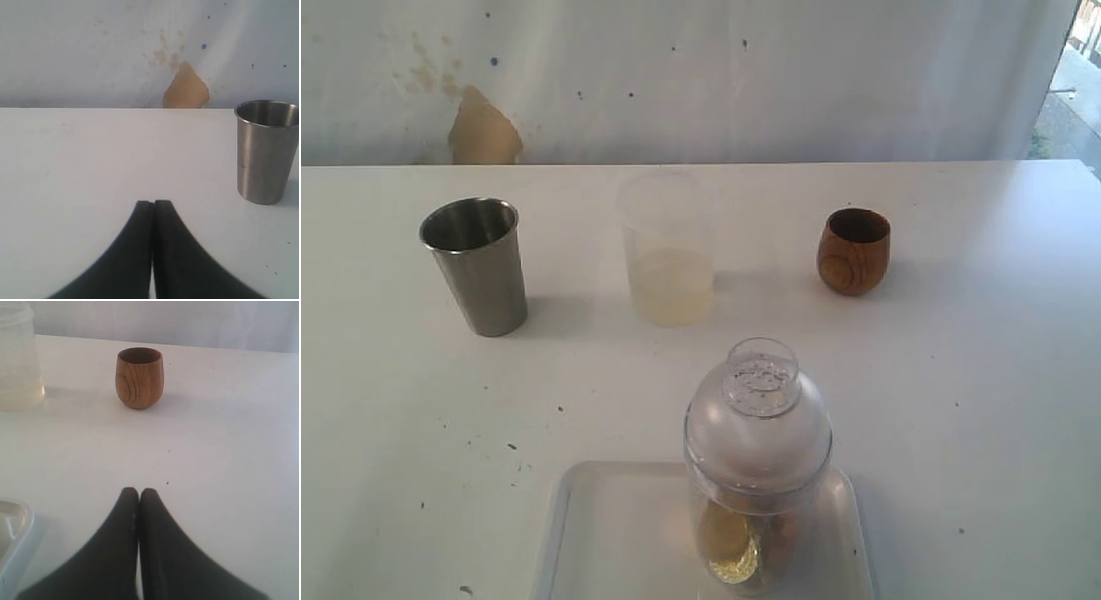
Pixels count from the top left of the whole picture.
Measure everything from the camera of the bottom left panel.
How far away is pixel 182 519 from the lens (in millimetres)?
326

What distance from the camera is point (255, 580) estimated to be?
0.28 meters

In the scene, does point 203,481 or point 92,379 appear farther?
point 92,379

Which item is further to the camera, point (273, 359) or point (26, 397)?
point (273, 359)

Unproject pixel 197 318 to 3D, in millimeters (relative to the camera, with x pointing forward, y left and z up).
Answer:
(737, -116, 319)

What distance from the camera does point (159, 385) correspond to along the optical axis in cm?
47.8

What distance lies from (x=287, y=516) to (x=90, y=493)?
214 millimetres

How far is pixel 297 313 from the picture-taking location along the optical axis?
0.70 m

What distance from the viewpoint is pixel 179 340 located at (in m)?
0.78

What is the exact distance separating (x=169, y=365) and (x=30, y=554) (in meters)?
0.48

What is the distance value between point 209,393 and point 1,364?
34.5 centimetres

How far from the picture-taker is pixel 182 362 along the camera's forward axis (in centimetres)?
66.3

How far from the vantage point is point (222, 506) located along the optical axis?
0.34m

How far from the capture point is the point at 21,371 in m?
0.47

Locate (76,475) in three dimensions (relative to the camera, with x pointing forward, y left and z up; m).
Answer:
(0.379, 0.091, -0.031)

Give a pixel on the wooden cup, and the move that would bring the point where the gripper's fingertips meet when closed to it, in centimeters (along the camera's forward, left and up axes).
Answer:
(140, 377), offset (34.0, 1.0, 13.9)

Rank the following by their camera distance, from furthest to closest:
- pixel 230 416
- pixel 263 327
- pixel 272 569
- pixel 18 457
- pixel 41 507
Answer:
pixel 263 327, pixel 230 416, pixel 18 457, pixel 41 507, pixel 272 569

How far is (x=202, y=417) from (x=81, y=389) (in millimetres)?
226
